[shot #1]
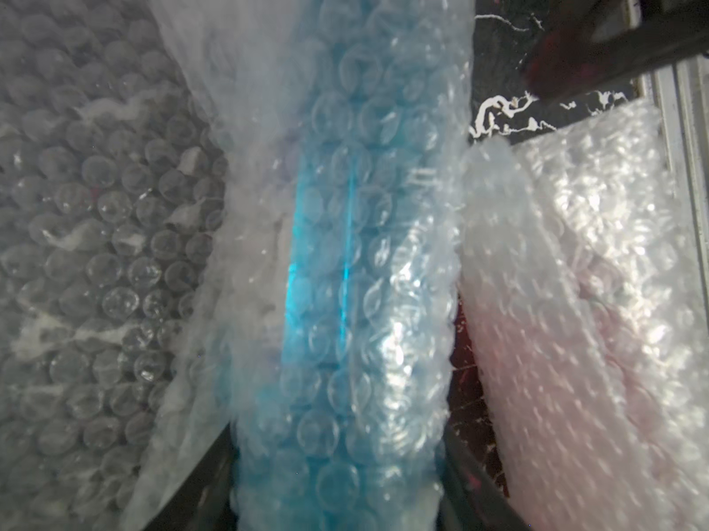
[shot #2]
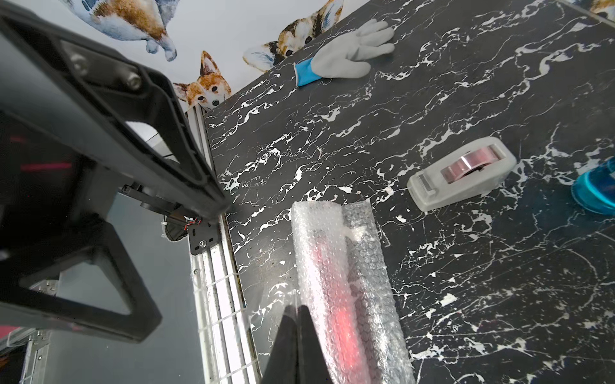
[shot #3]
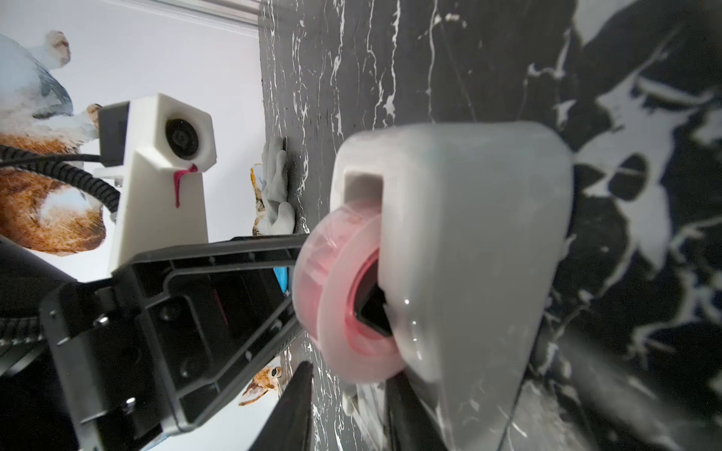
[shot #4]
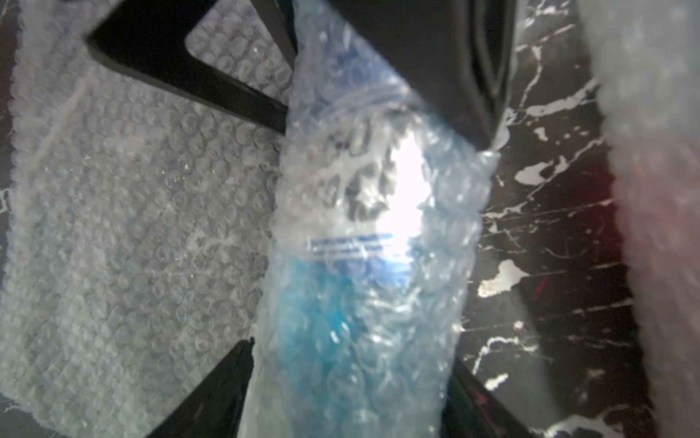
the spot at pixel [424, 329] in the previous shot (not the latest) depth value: 6.4 cm
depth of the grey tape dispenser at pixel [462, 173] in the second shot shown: 28.5 cm
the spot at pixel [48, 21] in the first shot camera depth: 8.3 cm
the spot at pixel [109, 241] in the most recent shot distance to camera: 14.4 cm
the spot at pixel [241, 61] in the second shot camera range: 58.7 cm
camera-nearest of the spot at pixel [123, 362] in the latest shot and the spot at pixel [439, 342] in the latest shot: the spot at pixel [439, 342] in the latest shot
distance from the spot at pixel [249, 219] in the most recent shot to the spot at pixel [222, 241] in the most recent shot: 1.9 cm
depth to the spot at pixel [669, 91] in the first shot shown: 22.3 cm
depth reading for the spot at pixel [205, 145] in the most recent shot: 12.9 cm
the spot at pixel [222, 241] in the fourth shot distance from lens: 12.8 cm
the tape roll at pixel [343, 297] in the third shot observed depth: 6.7 cm
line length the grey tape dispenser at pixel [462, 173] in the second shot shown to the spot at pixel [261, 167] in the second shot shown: 35.3 cm
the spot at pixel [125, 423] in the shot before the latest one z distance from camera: 9.0 cm
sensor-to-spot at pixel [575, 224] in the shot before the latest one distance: 6.9 cm
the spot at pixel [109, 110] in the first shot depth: 9.0 cm
